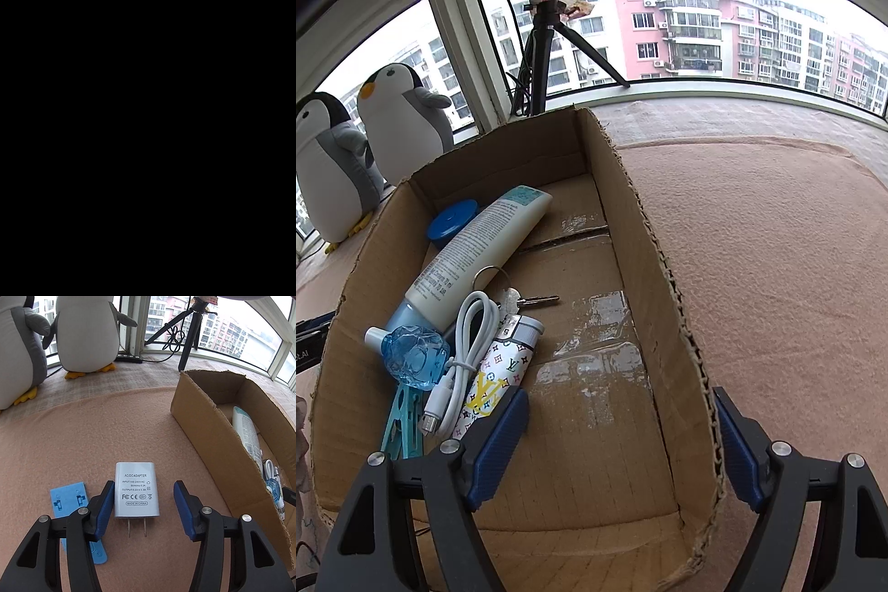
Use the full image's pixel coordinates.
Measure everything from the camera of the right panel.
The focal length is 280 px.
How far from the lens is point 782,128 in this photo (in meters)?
0.254

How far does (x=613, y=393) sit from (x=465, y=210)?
180 millimetres

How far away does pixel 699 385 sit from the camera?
5.8 cm

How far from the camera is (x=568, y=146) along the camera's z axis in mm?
201

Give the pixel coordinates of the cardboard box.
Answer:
(659,282)

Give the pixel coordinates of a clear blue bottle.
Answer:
(415, 356)

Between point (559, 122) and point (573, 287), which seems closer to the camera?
point (573, 287)

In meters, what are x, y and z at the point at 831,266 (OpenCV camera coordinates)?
(0.152, -0.022, 0.130)

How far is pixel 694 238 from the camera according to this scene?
163 mm

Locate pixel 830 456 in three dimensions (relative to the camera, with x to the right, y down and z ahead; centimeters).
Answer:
(10.8, 7.2, 7.6)

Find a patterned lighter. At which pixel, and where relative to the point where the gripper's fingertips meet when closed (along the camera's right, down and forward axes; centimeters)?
(503, 369), offset (-5.1, -1.3, -0.9)

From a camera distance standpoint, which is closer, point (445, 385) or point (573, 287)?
point (445, 385)

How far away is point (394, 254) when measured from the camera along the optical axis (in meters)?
0.169

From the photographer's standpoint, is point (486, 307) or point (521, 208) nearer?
point (486, 307)

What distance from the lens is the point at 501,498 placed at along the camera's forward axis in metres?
0.096

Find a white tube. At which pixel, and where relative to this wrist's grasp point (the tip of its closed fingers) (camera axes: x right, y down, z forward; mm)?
(476,246), offset (-79, -74, 27)

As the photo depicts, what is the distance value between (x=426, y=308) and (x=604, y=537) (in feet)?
0.459

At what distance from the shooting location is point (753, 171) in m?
0.196

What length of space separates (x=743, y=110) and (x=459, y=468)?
470mm

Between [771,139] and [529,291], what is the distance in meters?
0.292

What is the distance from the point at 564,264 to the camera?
16.5cm
